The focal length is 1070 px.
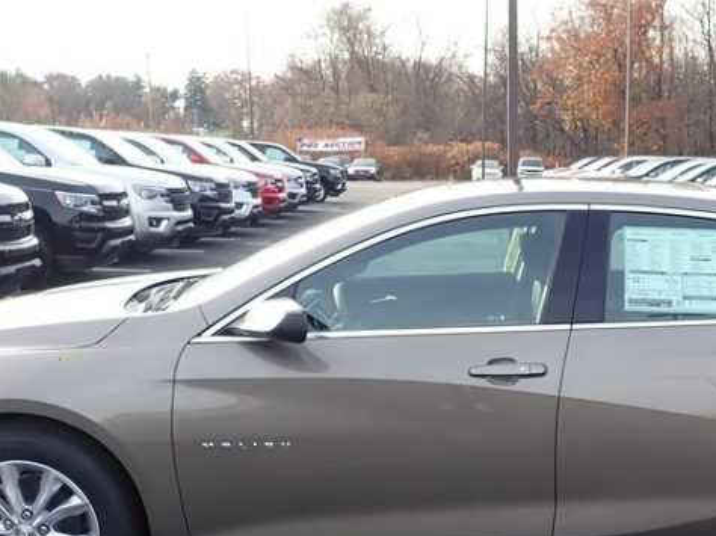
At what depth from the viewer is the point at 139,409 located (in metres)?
3.55

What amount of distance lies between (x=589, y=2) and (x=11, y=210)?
5564 cm

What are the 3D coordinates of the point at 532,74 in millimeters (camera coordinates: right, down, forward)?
(10827, -11890, 66741)

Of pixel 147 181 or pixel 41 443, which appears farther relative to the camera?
pixel 147 181

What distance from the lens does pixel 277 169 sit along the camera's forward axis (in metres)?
26.0

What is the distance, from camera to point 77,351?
12.0 ft

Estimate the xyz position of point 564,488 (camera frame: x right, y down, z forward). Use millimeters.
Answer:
(669, 716, 3392)

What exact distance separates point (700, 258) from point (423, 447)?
114cm

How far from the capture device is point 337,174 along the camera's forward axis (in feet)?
120

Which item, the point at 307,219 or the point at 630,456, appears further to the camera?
the point at 307,219

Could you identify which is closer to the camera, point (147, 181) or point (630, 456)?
point (630, 456)

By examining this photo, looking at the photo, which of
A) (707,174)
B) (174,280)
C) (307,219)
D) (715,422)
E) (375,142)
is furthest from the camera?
(375,142)

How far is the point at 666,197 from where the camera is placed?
368 cm

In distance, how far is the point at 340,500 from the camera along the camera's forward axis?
3482 mm

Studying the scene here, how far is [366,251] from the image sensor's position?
368 centimetres

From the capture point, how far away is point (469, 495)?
11.3 ft

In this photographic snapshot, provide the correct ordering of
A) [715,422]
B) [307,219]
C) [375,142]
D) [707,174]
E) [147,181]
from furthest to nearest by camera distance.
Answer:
[375,142], [307,219], [707,174], [147,181], [715,422]

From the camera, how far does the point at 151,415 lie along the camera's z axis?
3.54 metres

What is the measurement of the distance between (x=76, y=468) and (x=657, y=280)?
2029 millimetres

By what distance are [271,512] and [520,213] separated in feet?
4.31

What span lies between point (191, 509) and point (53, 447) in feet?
1.62

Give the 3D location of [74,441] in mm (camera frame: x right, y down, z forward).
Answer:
(-932, 581, 3640)

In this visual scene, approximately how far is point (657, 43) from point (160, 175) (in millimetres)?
51607
